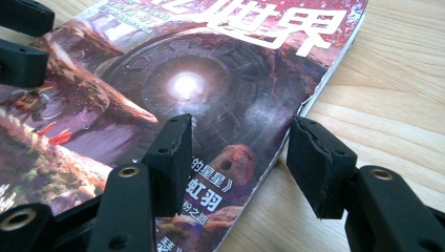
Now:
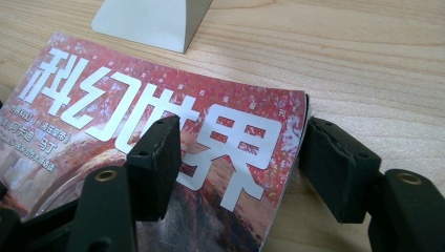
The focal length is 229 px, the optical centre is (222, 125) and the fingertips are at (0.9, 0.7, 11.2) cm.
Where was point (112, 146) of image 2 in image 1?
[204, 26]
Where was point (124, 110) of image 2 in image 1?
[216, 9]
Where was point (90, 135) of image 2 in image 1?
[186, 18]
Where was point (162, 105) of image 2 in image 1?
[248, 8]
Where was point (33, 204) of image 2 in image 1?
[129, 49]
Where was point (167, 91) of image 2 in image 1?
[253, 2]
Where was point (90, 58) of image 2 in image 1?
out of view
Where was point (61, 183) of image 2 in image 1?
[156, 40]
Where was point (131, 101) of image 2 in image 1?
[223, 5]
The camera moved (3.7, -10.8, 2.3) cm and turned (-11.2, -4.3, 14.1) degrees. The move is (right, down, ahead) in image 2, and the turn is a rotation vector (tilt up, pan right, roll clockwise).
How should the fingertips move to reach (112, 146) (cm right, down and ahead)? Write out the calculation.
Same point in image 1: (204, 26)
Lens distortion: small
Without the rotation = (204, 26) rotated by (11.2, 4.3, -14.1) degrees = (188, -25)
Shift in y = -25 - 146 = -171 px
Pixels from centre = -25 - 125 = -150 px
Depth = (focal length * move down - pixels from centre * move ahead) / shift = (229 * (-10.8) - (-150) * 2.3) / (-171) = (-2473.2 - (-345)) / (-171) = -2128.2 / (-171) = 12.4 cm
Right of the camera = (x - centre x) * depth / focal length = (112 - 222) * 12.4 / 229 = -6.0 cm
Down from the camera = (y - centre y) * depth / focal length = (146 - 125) * 12.4 / 229 = 1.1 cm
Offset = (right, down, depth) - fingertips = (-6.0, 1.1, 12.4) - (0.9, 0.7, 11.2) = (-6.9, 0.4, 1.2) cm
If I closed now, would that point be between the fingertips? no
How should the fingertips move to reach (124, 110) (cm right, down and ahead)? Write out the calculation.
Same point in image 1: (216, 9)
Lens distortion: small
Without the rotation = (216, 9) rotated by (11.2, 4.3, -14.1) degrees = (196, -50)
Shift in y = -50 - 110 = -160 px
Pixels from centre = -50 - 125 = -175 px
Depth = (focal length * move down - pixels from centre * move ahead) / shift = (229 * (-10.8) - (-175) * 2.3) / (-160) = (-2473.2 - (-402.5)) / (-160) = -2070.7 / (-160) = 12.9 cm
Right of the camera = (x - centre x) * depth / focal length = (124 - 222) * 12.9 / 229 = -5.5 cm
Down from the camera = (y - centre y) * depth / focal length = (110 - 125) * 12.9 / 229 = -0.8 cm
Offset = (right, down, depth) - fingertips = (-5.5, -0.8, 12.9) - (0.9, 0.7, 11.2) = (-6.4, -1.5, 1.7) cm
If I closed now, would that point be between the fingertips? no
